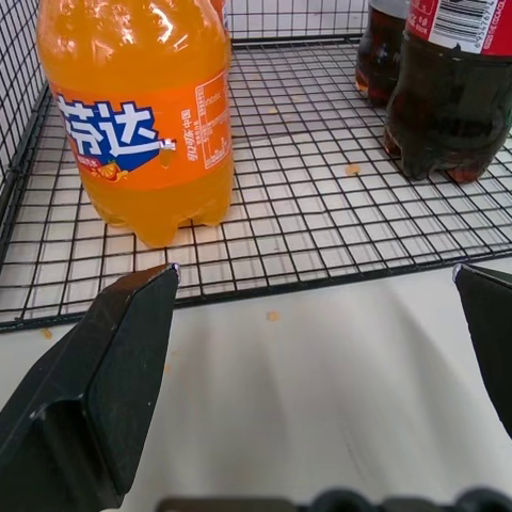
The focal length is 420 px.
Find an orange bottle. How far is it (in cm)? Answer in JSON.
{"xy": [136, 68], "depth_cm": 13.3}
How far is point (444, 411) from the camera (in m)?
0.143
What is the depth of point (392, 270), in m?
0.184
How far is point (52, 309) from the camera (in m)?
0.159
